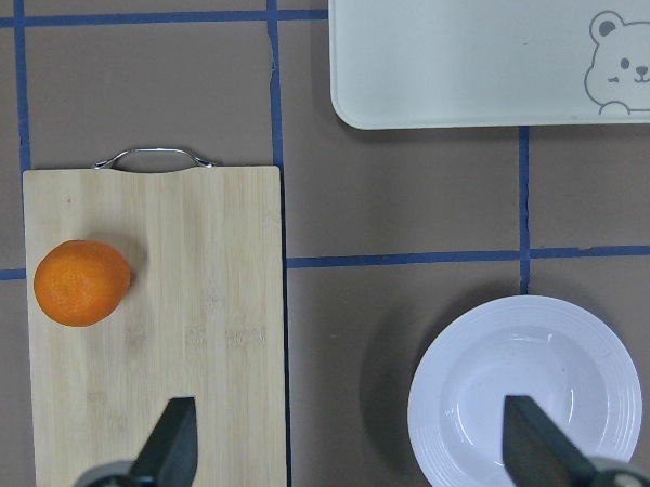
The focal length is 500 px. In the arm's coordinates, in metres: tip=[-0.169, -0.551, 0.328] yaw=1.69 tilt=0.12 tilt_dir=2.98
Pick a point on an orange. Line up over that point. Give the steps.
Orange: at (82, 276)
Spot straight below the gripper: (311, 287)
Offset right in the picture ≈ -0.190 m
Offset up in the picture ≈ 0.022 m
Picture right, in the arm's axes = (cos(yaw), sin(yaw)) = (cos(1.69), sin(1.69)) = (-0.119, 0.993)
Picture up, in the arm's axes = (-sin(yaw), cos(yaw)) = (-0.993, -0.119)
Move = offset right × picture right + offset up × picture up = -0.190 × (-0.119, 0.993) + 0.022 × (-0.993, -0.119) = (0.001, -0.191) m
New position = tip + move = (-0.169, -0.551) + (0.001, -0.191) = (-0.168, -0.742) m
Distance to move = √(0.001² + (-0.191)²) = 0.191 m
Lined up before moving (within 0.02 m)? 0.191 ≥ 0.02, so no
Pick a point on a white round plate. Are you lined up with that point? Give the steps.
White round plate: at (537, 346)
Spot straight below the gripper: (311, 287)
Offset right in the picture ≈ 0.221 m
Offset up in the picture ≈ -0.061 m
Picture right, in the arm's axes = (cos(yaw), sin(yaw)) = (cos(1.69), sin(1.69)) = (-0.119, 0.993)
Picture up, in the arm's axes = (-sin(yaw), cos(yaw)) = (-0.993, -0.119)
Move = offset right × picture right + offset up × picture up = 0.221 × (-0.119, 0.993) + (-0.061) × (-0.993, -0.119) = (0.034, 0.227) m
New position = tip + move = (-0.169, -0.551) + (0.034, 0.227) = (-0.135, -0.324) m
Distance to move = √(0.034² + 0.227²) = 0.230 m
Lined up (within 0.02 m)? 0.230 ≥ 0.02, so no
